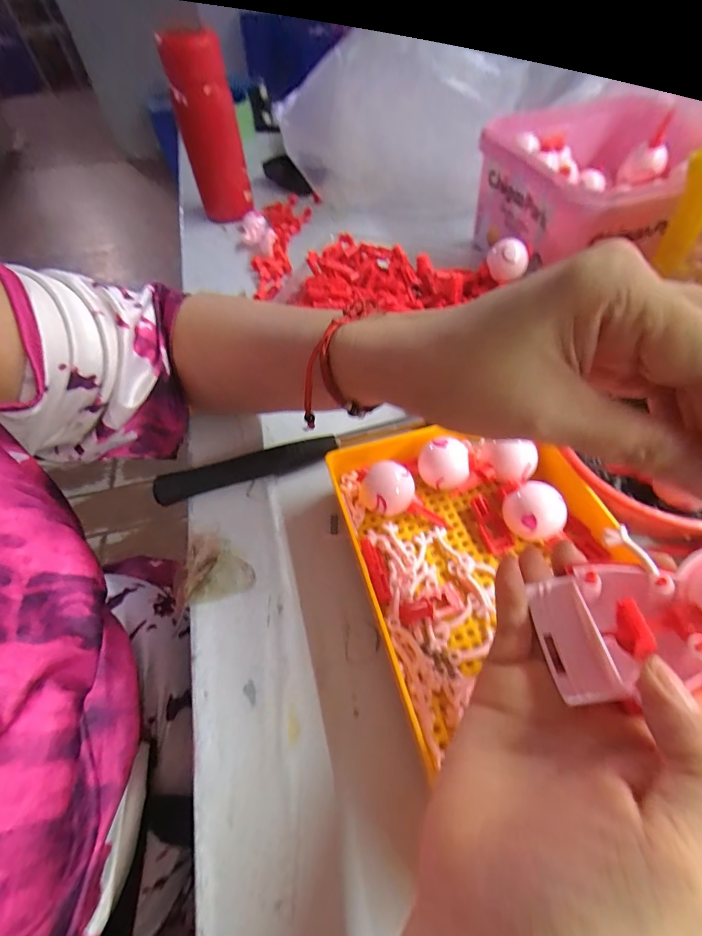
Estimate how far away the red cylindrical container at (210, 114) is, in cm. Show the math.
Endpoints: (183, 28), (234, 222)
Physical span ~ 26.0 cm
Apparent span = sqrt((234 - 183)**2 + (222 - 28)**2) = 201 px
Focal length ~ 390 px
Depth = focal length * physical span / apparent span = 390 * 26.0 / 201 = 50.4 cm
